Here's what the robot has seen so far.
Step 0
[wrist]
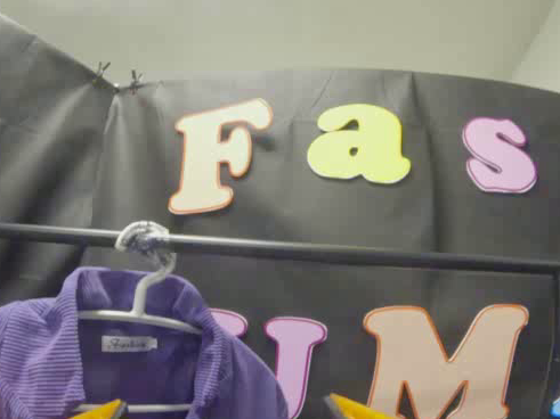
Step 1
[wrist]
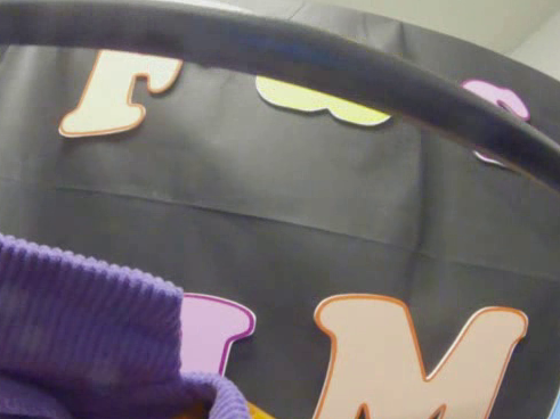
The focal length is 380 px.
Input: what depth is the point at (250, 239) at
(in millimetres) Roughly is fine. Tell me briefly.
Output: The point at (250, 239) sits 470 mm from the camera.
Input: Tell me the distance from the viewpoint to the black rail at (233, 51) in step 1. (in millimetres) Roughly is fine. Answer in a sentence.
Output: The depth at the black rail at (233, 51) in step 1 is 75 mm.
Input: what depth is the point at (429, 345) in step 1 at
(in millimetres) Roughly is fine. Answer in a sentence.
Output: From the lens, the point at (429, 345) in step 1 is about 438 mm away.
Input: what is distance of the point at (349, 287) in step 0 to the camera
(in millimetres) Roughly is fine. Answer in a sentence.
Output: The point at (349, 287) in step 0 lies at roughly 690 mm from the camera.
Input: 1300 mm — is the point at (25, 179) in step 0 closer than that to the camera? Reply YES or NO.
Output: YES
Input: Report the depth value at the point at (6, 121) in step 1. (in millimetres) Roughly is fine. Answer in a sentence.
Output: The range from the camera to the point at (6, 121) in step 1 is 533 mm.
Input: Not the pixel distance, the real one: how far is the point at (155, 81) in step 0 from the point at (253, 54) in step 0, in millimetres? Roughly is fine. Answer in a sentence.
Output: The distance separating the point at (155, 81) in step 0 and the point at (253, 54) in step 0 is roughly 334 mm.
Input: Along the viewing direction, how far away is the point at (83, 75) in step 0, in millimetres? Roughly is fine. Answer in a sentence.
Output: The depth at the point at (83, 75) in step 0 is 971 mm.
